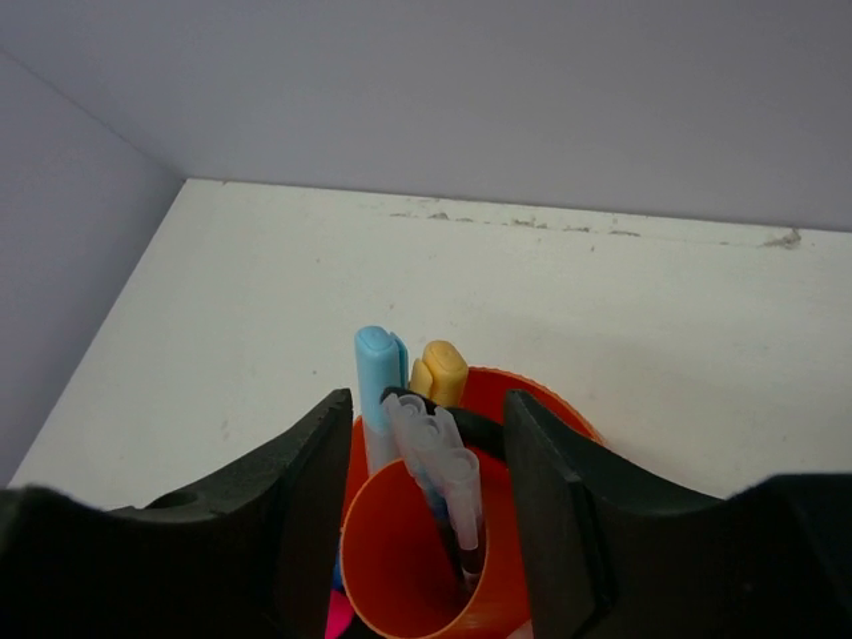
the blue marker seen at 380,352 distance from fingertips: 4 cm
fingers to the pale orange marker seen at 439,373 forward along the approach axis: 3 cm
